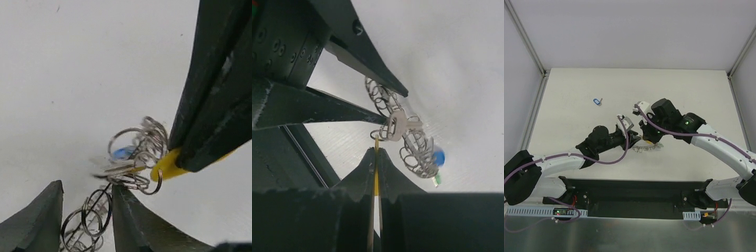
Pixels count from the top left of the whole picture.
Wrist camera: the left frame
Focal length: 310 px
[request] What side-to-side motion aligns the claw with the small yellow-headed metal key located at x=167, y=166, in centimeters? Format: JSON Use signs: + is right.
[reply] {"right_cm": 3.4}
